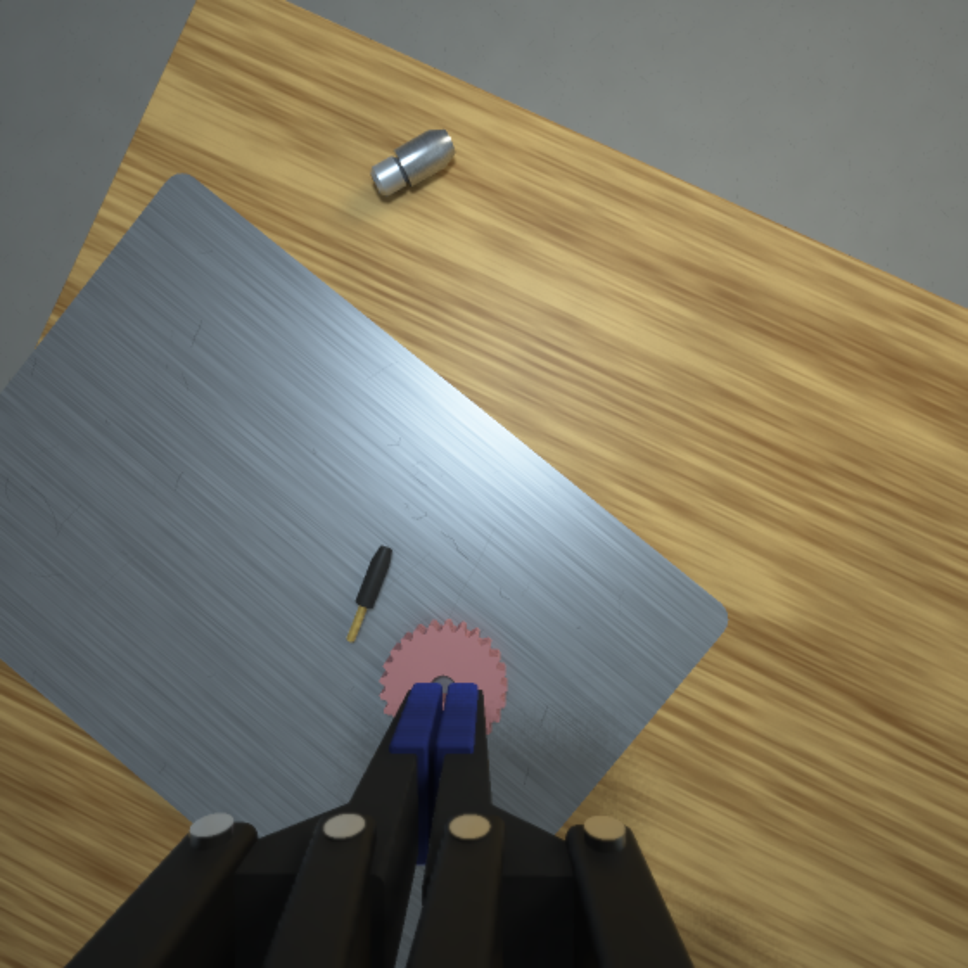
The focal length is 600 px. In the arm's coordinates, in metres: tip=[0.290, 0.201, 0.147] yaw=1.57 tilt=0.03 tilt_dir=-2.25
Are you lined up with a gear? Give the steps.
Gear: at (445, 659)
Where the gripper would land: (481, 590)
Error right in the image ~ -0.016 m
Error up in the image ~ -0.029 m
Image right, in the arm's axes = (cos(yaw), sin(yaw)) = (cos(1.57), sin(1.57)) = (0.001, 1.000)
Image up, in the arm's axes = (-sin(yaw), cos(yaw)) = (-1.000, 0.001)
Move = error right * image right + error up * image up = -0.016 * (0.001, 1.000) + (-0.029) * (-1.000, 0.001) = (0.029, -0.016) m
Goal = tip + move = (0.290, 0.201) + (0.029, -0.016) = (0.319, 0.185) m
Distance to move = sqrt(0.029**2 + (-0.016)**2) = 0.033 m
Lined up (within 0.02 m)? 0.033 >= 0.02, so no
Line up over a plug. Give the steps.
Plug: at (370, 588)
Where the gripper would land: (481, 590)
Error right in the image ~ -0.050 m
Error up in the image ~ 0.002 m
Image right, in the arm's axes = (cos(yaw), sin(yaw)) = (cos(1.57), sin(1.57)) = (0.001, 1.000)
Image up, in the arm's axes = (-sin(yaw), cos(yaw)) = (-1.000, 0.001)
Move = error right * image right + error up * image up = -0.050 * (0.001, 1.000) + 0.002 * (-1.000, 0.001) = (-0.002, -0.050) m
Goal = tip + move = (0.290, 0.201) + (-0.002, -0.050) = (0.288, 0.151) m
Distance to move = sqrt((-0.002)**2 + (-0.050)**2) = 0.050 m
Lined up before moving (within 0.02 m)? 0.050 >= 0.02, so no
